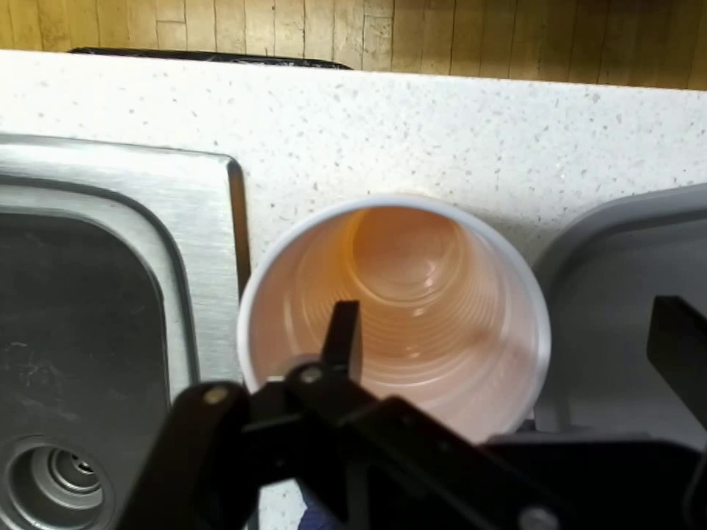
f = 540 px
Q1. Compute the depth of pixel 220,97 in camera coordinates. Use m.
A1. Its depth is about 0.263 m.

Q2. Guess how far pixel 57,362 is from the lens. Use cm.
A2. Approximately 47.1 cm.

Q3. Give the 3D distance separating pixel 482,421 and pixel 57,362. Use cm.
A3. Around 41.3 cm.

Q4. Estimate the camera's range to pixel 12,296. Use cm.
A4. Approximately 45.7 cm.

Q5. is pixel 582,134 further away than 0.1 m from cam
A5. yes

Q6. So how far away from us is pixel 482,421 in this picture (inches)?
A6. 6.8 in or so.

